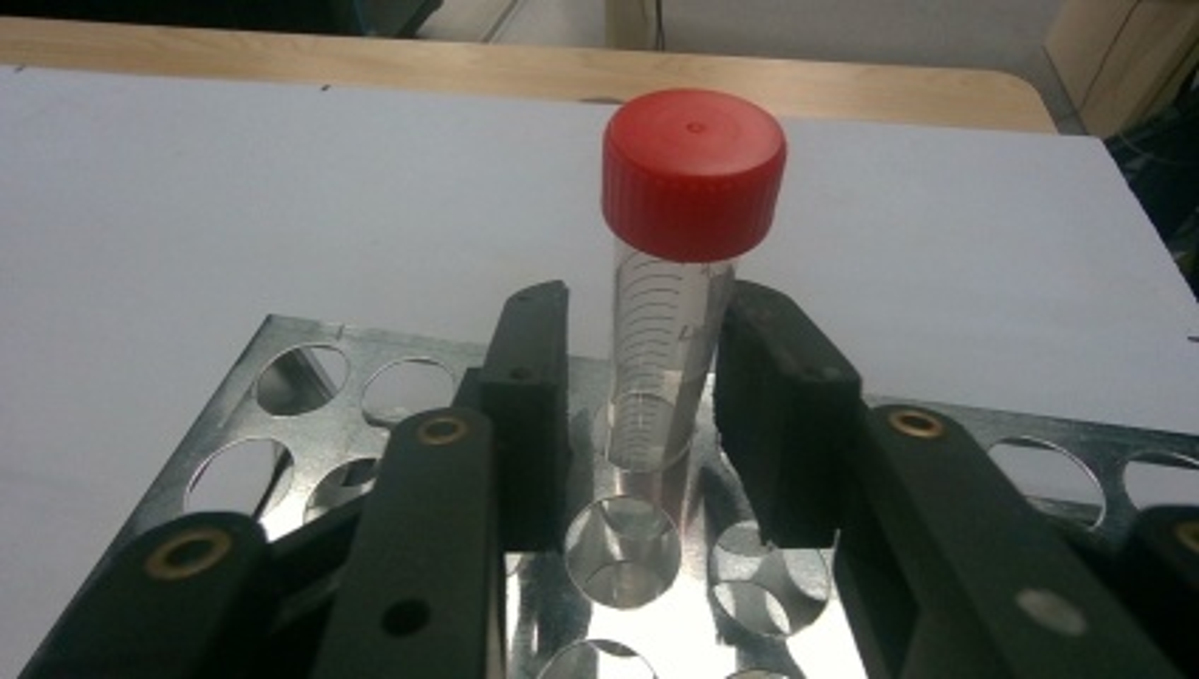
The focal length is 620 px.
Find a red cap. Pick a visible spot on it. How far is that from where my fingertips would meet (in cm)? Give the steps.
Where the fingertips would meet: at (647, 375), depth ≈ 11.2 cm
Red cap: at (694, 142), depth ≈ 6.9 cm
Forward = object depth − fingertip depth = 6.9 − 11.2 = -4.3 cm
Right of the fingertips ≈ 0.2 cm
Down from the fingertips ≈ -2.8 cm
Distance = √(forward² + right² + down²) = √((-4.3)² + 0.2² + (-2.8)²) = 5.1 cm
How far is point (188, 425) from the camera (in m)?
0.206
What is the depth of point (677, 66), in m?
0.390
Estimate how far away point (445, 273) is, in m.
0.248
